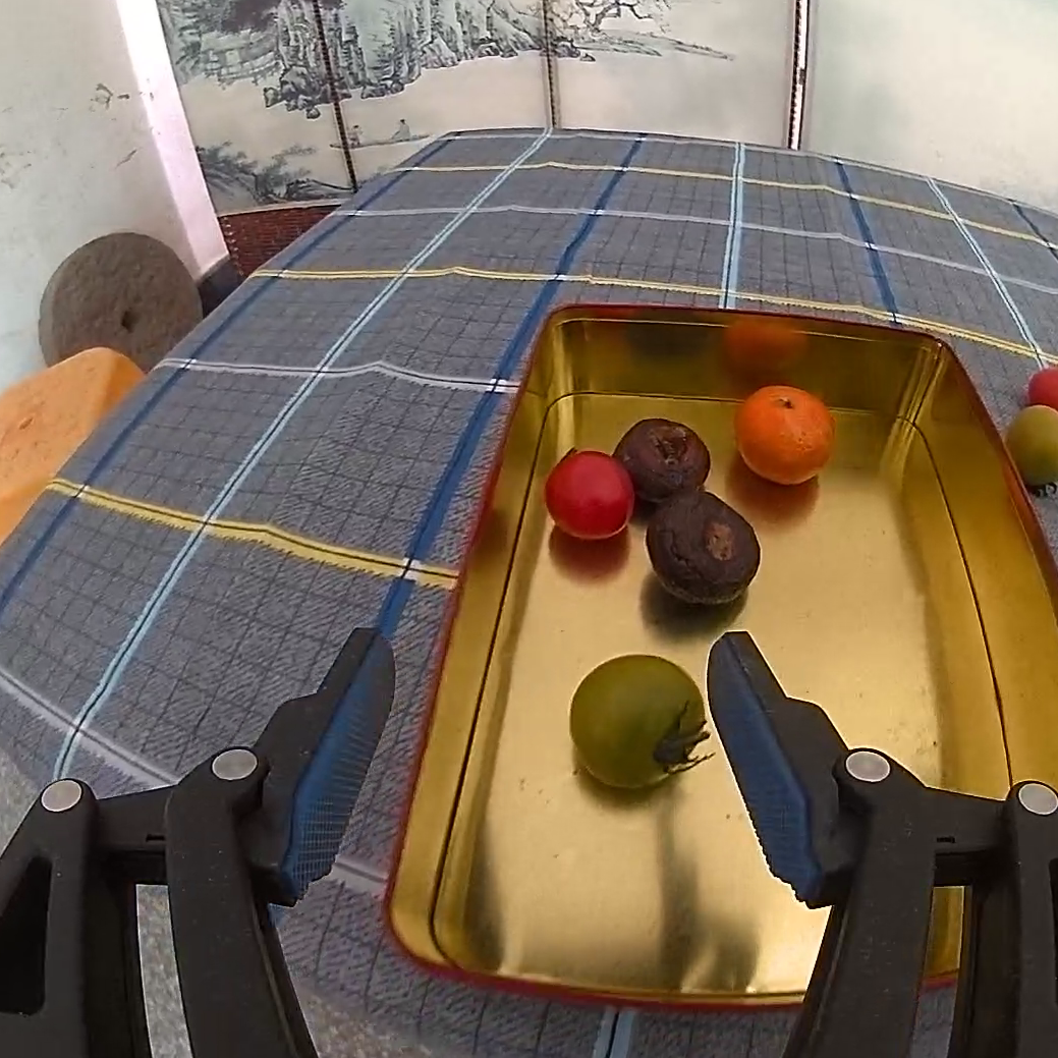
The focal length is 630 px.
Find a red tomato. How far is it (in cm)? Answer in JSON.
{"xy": [587, 488], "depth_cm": 21.3}
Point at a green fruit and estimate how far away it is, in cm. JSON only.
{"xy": [637, 709], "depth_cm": 15.1}
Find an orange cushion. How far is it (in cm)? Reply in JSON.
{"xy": [33, 424], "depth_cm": 60.8}
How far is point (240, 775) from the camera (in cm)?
7.0
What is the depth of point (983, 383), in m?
0.28
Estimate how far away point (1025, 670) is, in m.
0.15
